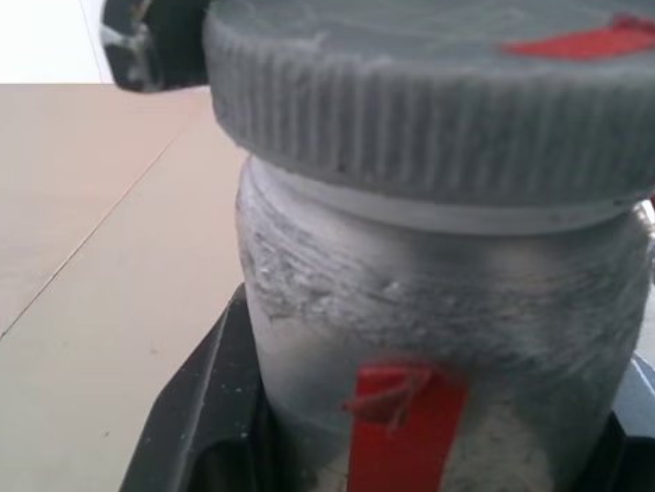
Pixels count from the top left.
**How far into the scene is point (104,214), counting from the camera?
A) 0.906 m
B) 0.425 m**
B)

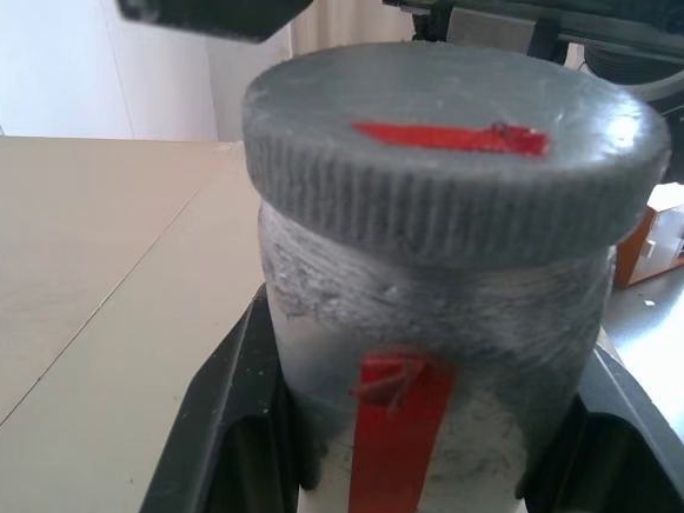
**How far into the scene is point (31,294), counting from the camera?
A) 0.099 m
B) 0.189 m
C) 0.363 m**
C)

